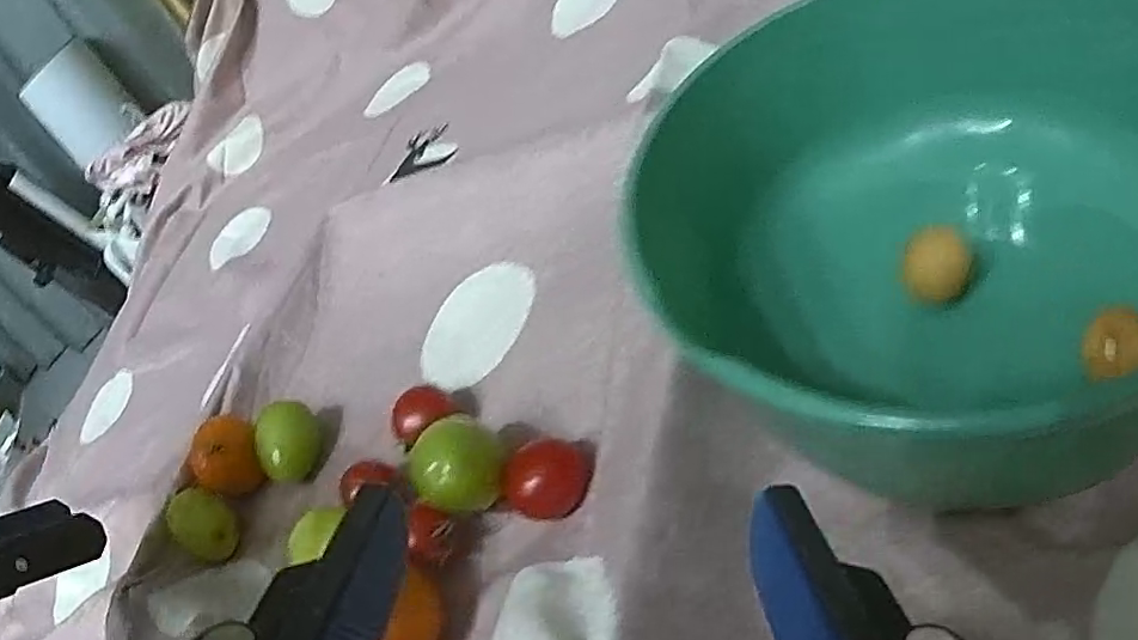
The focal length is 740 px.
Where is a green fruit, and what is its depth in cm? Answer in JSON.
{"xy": [457, 464], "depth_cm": 24.8}
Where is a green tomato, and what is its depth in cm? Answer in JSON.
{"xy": [283, 432], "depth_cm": 34.0}
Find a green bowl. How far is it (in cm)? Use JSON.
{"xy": [1107, 157], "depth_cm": 22.4}
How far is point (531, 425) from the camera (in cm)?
29.4
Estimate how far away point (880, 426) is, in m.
0.14
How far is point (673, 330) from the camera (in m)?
0.18
